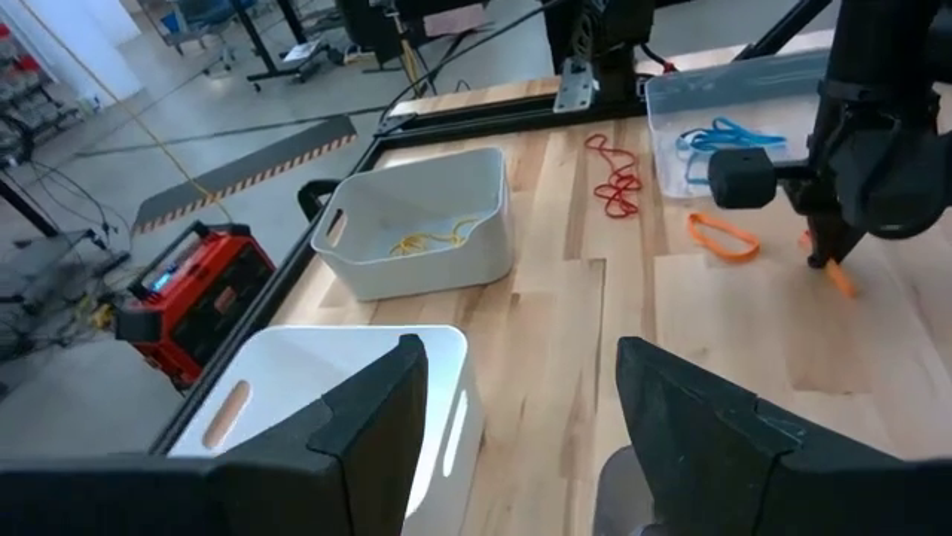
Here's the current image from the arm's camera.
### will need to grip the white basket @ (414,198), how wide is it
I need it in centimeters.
It's about 20.0 cm across.

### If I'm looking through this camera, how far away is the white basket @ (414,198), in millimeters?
The depth is 573 mm.

